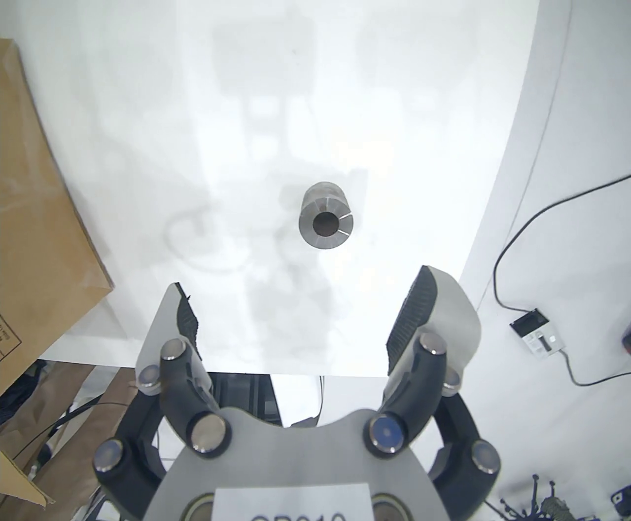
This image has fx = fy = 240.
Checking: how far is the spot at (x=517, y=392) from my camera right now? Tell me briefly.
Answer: In this image, the depth of the spot at (x=517, y=392) is roughly 50.8 in.
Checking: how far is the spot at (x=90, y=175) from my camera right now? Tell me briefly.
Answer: In this image, the depth of the spot at (x=90, y=175) is roughly 8.1 in.
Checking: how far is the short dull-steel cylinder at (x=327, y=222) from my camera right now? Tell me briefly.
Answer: In this image, the depth of the short dull-steel cylinder at (x=327, y=222) is roughly 6.6 in.
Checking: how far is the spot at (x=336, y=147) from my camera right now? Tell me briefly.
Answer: In this image, the depth of the spot at (x=336, y=147) is roughly 7.5 in.
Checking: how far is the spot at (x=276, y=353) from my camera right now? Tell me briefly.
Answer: In this image, the depth of the spot at (x=276, y=353) is roughly 12.3 in.
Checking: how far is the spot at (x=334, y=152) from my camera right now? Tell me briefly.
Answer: In this image, the depth of the spot at (x=334, y=152) is roughly 7.5 in.
